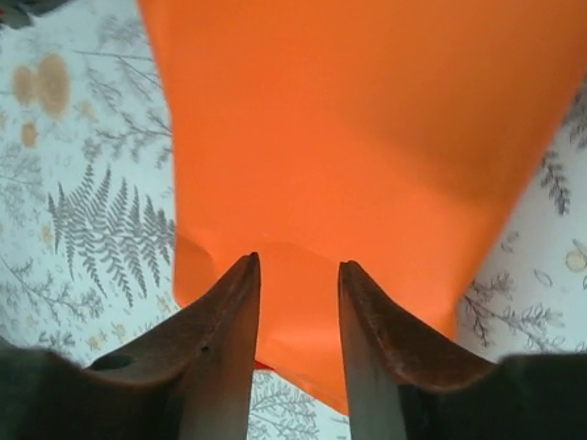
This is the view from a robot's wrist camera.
Operator: Checking: how far is the surface at (305, 162) from my camera right now?
(A) 22.6 cm (B) 12.5 cm
Robot: A
Operator: What depth does the camera see the surface at (323, 79) at?
(A) 44.1 cm (B) 21.7 cm (C) 30.9 cm (D) 15.2 cm
Robot: B
Operator: What's the camera depth reading for the surface at (515, 225)?
(A) 44.9 cm (B) 20.7 cm
Robot: B
